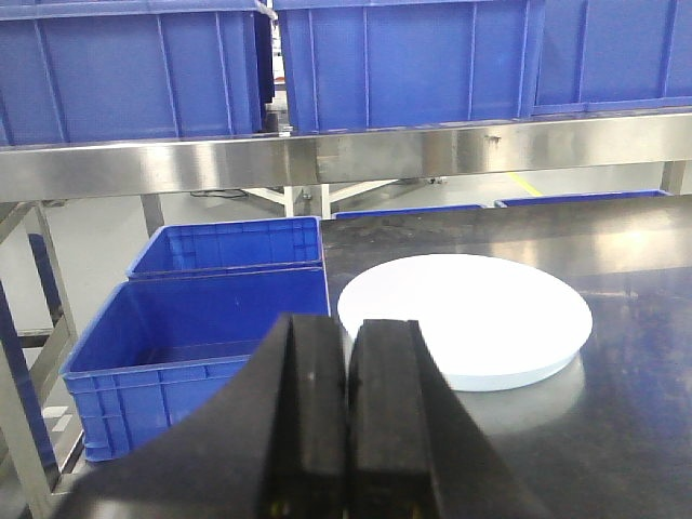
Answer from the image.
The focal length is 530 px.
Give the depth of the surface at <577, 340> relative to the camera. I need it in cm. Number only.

34.6

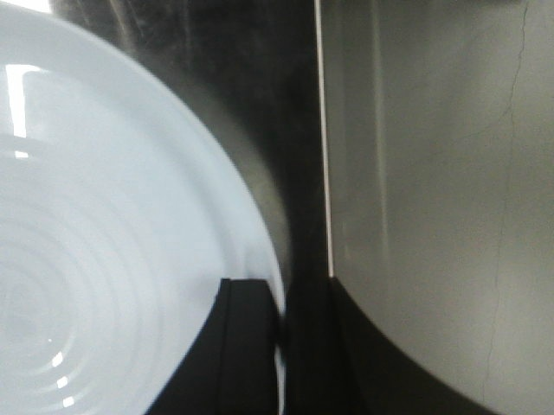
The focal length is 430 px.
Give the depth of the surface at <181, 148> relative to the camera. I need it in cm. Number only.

11.9

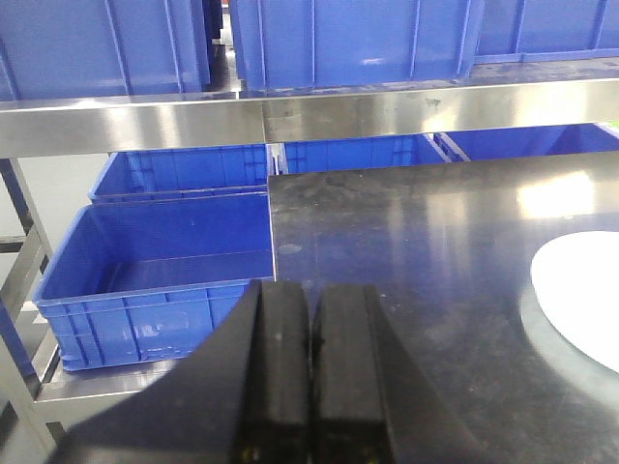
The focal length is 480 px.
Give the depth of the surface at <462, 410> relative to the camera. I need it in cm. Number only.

31.8

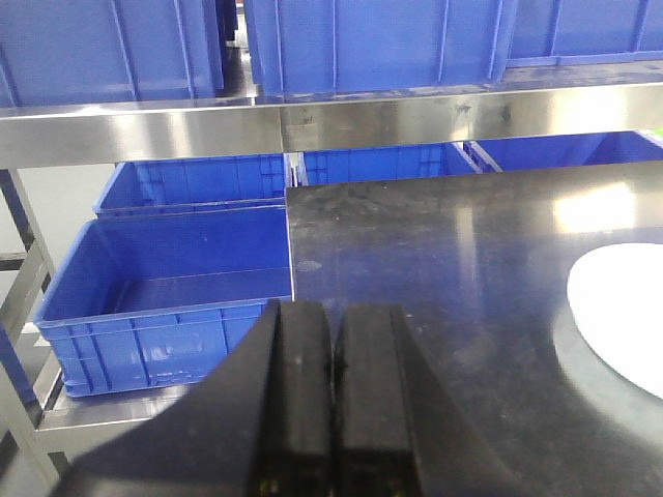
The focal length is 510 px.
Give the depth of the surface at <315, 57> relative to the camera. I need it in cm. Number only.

60.8

